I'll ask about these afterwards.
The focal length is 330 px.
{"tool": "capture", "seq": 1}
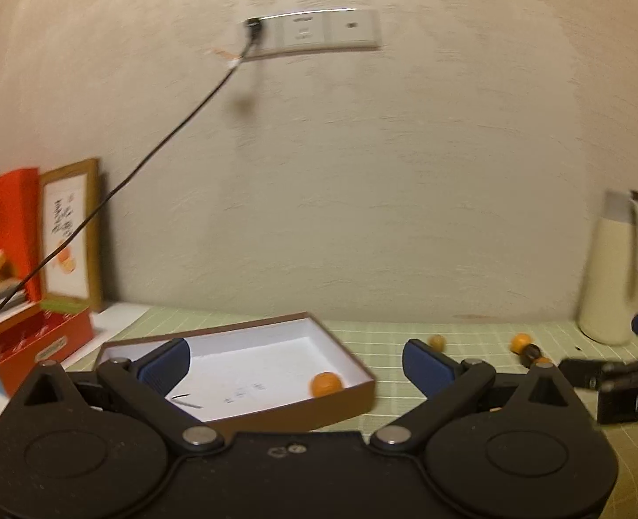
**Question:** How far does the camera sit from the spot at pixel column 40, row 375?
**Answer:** 66 mm

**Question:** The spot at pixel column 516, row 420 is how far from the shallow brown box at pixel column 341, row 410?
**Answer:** 298 mm

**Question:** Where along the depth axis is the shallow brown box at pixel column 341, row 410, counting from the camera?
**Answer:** 328 mm

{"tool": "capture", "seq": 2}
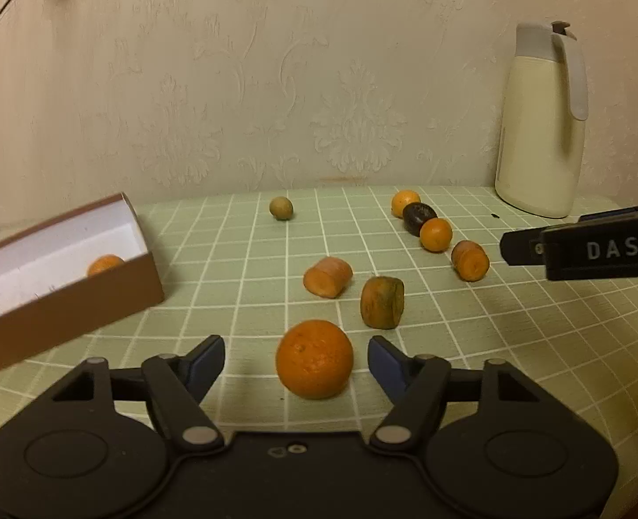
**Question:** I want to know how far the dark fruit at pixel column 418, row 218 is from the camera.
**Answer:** 319 mm

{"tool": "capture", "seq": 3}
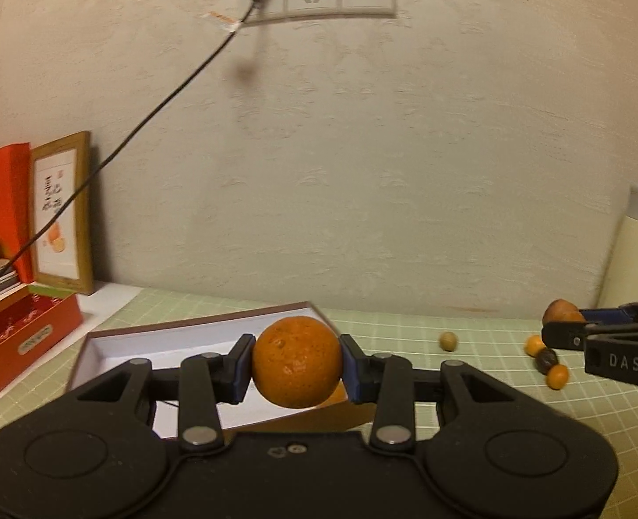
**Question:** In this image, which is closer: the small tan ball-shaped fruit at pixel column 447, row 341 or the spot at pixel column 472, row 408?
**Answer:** the spot at pixel column 472, row 408

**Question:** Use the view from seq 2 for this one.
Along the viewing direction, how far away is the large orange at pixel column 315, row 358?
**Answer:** 159 mm

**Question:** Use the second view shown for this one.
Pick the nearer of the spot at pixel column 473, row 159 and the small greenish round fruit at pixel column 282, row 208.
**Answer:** the small greenish round fruit at pixel column 282, row 208

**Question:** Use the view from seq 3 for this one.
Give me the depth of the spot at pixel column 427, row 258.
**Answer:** 518 mm

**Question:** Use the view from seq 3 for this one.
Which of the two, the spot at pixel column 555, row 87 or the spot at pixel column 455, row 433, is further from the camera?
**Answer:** the spot at pixel column 555, row 87

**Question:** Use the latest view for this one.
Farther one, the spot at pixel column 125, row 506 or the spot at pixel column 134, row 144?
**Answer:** the spot at pixel column 134, row 144

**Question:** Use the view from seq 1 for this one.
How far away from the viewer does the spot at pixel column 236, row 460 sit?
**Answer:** 52 mm

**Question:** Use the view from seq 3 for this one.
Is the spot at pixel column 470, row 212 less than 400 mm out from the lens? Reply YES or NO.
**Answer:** NO

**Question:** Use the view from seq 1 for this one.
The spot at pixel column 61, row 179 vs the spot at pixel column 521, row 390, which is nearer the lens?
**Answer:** the spot at pixel column 521, row 390

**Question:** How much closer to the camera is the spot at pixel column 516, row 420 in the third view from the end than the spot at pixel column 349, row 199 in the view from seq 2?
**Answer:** 355 mm

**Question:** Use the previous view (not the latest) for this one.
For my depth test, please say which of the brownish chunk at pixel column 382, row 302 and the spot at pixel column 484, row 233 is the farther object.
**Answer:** the spot at pixel column 484, row 233

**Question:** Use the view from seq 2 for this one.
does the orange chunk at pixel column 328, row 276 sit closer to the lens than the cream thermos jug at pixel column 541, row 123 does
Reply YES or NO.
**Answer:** YES

